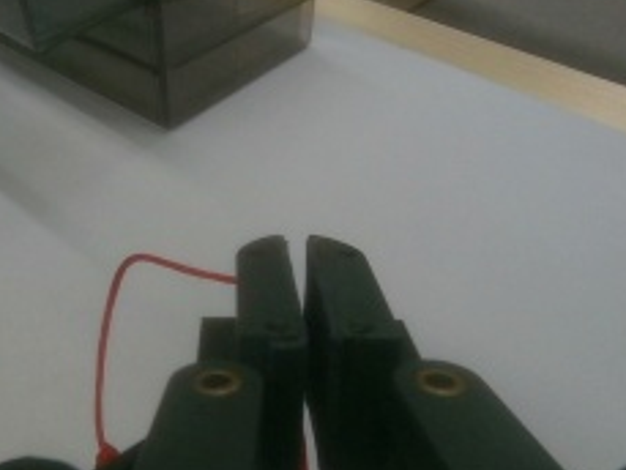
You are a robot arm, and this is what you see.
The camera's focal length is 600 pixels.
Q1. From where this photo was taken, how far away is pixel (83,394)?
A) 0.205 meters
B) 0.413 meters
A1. A

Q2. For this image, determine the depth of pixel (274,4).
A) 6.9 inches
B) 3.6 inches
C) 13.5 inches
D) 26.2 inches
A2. C

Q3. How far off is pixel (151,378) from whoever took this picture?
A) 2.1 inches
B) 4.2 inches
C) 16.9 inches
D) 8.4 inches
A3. D

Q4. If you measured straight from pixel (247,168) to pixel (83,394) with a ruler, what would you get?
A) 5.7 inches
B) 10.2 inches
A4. A

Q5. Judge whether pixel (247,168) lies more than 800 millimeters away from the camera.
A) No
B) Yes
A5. A

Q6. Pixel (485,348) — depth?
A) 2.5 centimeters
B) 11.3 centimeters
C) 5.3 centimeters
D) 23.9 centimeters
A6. D

